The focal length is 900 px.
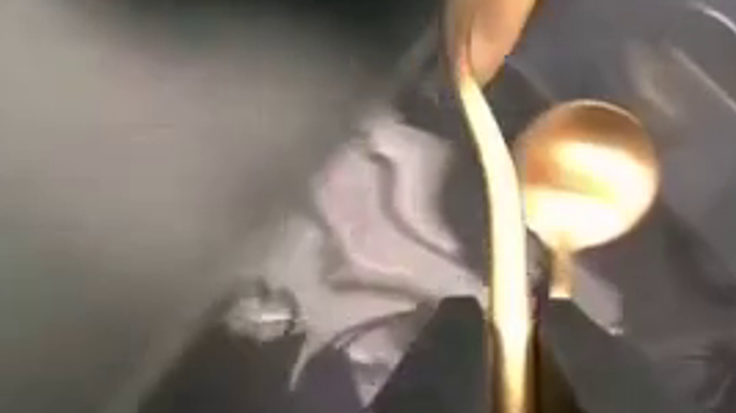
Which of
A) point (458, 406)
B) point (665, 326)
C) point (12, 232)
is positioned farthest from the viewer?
point (665, 326)

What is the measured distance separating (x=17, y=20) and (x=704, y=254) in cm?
19.4

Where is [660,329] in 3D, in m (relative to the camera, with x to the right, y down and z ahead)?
(0.083, 0.035, 0.250)

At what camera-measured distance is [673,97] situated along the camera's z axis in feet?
0.858

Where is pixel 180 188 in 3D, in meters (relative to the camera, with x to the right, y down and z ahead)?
(-0.046, -0.004, 0.227)

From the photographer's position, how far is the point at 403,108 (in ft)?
0.795

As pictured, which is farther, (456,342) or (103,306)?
(103,306)

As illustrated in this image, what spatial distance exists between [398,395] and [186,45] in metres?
0.172

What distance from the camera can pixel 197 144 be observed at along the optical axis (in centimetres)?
22.9

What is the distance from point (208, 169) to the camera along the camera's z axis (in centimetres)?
22.9

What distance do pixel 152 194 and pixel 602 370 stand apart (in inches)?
6.39

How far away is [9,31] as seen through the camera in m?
0.222

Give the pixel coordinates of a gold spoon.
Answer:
(591,177)

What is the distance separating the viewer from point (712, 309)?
25.4 cm

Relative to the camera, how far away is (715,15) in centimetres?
26.9

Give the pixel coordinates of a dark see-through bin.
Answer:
(715, 254)

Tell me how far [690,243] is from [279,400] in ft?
0.409

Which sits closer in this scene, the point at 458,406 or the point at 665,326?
the point at 458,406

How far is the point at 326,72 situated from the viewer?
23.9 cm
